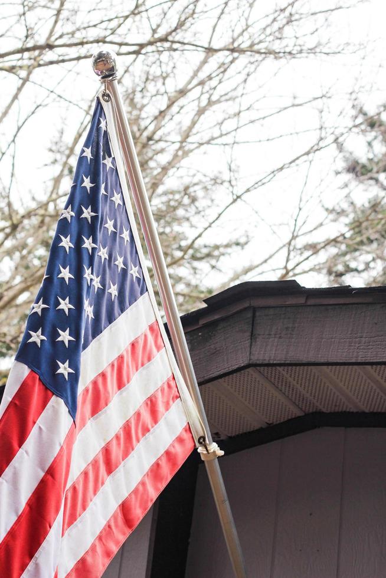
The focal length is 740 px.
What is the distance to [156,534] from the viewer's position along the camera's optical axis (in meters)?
3.53

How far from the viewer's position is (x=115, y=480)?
8.24ft

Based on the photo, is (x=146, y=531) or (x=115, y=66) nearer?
(x=115, y=66)

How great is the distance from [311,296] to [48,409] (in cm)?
110

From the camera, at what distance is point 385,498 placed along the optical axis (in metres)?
3.15

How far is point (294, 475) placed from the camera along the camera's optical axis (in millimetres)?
3471

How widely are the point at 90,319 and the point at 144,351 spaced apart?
0.29m

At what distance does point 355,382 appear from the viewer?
3.11 m

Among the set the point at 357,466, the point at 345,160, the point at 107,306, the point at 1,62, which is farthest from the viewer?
the point at 345,160

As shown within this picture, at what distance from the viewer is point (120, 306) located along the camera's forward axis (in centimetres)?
272

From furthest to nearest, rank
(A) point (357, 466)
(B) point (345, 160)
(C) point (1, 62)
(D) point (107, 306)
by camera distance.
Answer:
1. (B) point (345, 160)
2. (C) point (1, 62)
3. (A) point (357, 466)
4. (D) point (107, 306)

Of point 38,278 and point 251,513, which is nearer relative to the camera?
point 251,513

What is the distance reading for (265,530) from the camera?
3.41 metres

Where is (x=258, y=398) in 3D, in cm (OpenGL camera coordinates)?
(30, -51, -344)

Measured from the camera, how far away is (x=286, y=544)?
10.8 feet

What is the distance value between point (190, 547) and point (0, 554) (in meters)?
1.74

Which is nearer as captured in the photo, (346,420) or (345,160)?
(346,420)

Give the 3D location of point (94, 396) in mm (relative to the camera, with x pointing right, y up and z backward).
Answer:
(-335, -367, -2520)

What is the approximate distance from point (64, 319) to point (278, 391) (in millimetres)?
1275

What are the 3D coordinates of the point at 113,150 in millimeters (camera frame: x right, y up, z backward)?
(-309, 542, -2881)

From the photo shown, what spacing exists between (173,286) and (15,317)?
2533 millimetres

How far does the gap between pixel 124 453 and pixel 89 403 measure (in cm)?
22

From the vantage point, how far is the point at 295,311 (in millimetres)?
2873
